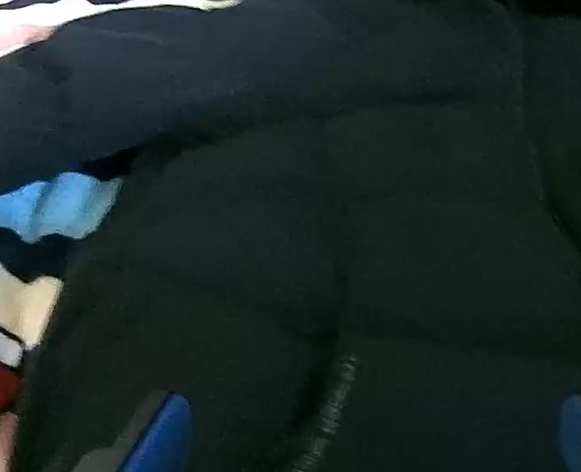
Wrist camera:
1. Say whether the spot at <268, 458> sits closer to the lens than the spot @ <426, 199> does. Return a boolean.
true
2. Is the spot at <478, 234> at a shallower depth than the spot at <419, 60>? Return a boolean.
true
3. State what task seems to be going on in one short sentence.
The gripper seems to be handling or folding a piece of dark fabric.
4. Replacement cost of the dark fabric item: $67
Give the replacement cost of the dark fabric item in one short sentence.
The replacement cost is $67.
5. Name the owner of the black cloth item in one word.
Unknown; the photo can't show who owns it.
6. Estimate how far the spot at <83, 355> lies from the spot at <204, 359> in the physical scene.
The distance is about 0.058 m.
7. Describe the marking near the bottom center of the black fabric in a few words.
Small, faint, light-colored lettering
